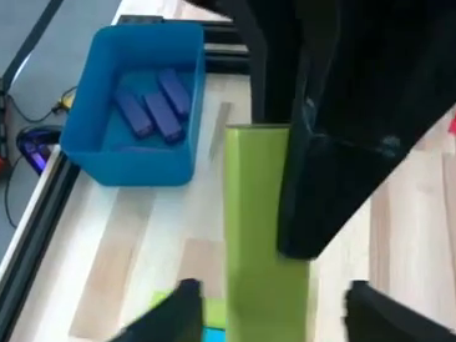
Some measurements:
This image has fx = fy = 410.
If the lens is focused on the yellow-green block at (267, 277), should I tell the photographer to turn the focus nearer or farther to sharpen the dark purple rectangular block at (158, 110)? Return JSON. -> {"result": "farther"}
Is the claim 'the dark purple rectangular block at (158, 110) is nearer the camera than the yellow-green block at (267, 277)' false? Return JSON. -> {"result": "yes"}
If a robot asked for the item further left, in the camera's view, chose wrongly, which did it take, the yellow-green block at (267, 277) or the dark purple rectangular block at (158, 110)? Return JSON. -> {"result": "the yellow-green block"}
